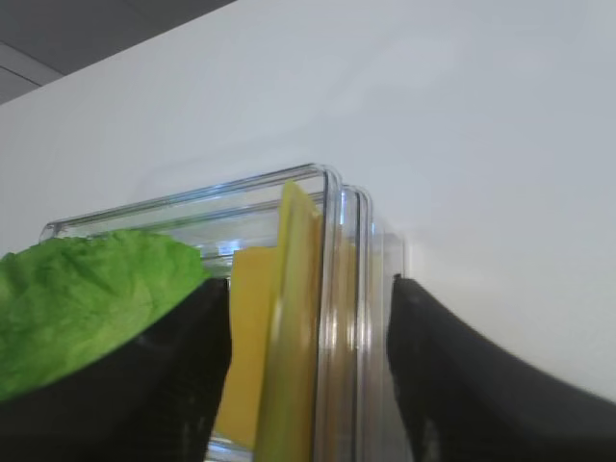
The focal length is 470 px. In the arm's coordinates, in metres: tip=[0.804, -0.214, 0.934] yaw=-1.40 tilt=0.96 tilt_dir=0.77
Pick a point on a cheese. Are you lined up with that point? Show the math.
Cheese: at (294, 318)
Where the gripper would land if it went straight down: (456, 345)
Offset right in the image ~ -0.014 m
Offset up in the image ~ 0.001 m
Image right, in the arm's axes = (cos(yaw), sin(yaw)) = (cos(-1.40), sin(-1.40)) = (0.170, -0.985)
Image up, in the arm's axes = (-sin(yaw), cos(yaw)) = (0.985, 0.170)
Move = offset right * image right + offset up * image up = -0.014 * (0.170, -0.985) + 0.001 * (0.985, 0.170) = (-0.001, 0.014) m
Goal = tip + move = (0.804, -0.214) + (-0.001, 0.014) = (0.803, -0.200) m
Distance to move = sqrt((-0.001)**2 + 0.014**2) = 0.014 m
Lined up (within 0.02 m)? 0.014 < 0.02, so yes
